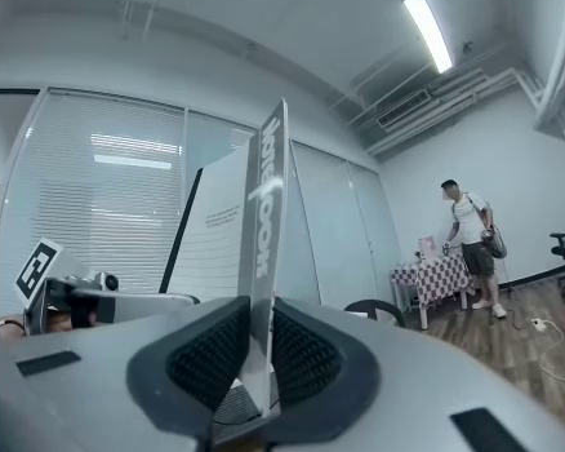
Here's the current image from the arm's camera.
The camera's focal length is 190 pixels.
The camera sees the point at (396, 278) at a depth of 97 inches.
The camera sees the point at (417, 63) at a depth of 79 inches.
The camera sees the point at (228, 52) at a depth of 68 inches.
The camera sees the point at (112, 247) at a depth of 32 inches.
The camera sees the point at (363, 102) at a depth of 103 inches.
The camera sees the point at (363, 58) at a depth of 77 inches.
